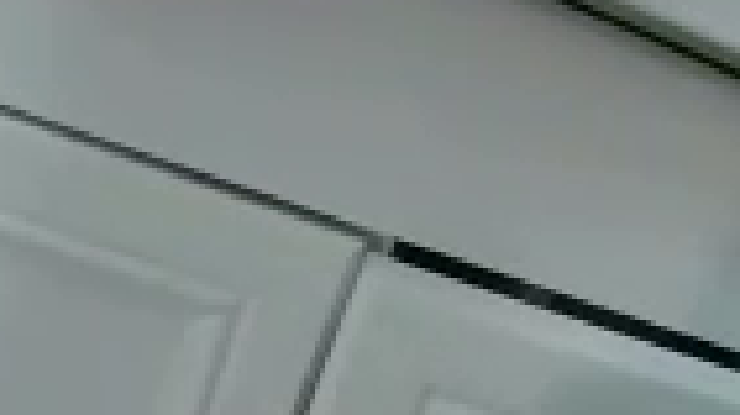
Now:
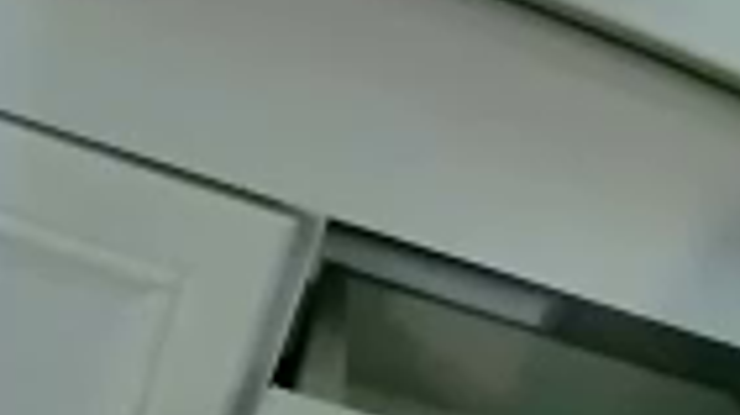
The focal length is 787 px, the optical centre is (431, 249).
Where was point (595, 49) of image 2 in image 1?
[663, 57]
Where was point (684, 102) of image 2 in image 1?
out of view
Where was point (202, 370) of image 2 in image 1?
[261, 394]
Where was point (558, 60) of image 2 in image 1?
[625, 68]
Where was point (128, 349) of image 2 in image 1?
[170, 364]
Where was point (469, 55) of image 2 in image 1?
[532, 62]
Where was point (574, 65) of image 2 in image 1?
[641, 74]
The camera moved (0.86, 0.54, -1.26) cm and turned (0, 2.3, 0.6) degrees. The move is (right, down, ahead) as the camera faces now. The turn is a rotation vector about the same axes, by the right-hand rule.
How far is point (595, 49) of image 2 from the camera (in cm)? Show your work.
In image 1: (663, 57)
Lens distortion: too large to triangulate
Estimated depth ≈ 26.5 cm
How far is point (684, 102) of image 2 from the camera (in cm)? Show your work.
In image 1: out of view, so can't triangulate
Estimated depth ≈ 27.3 cm
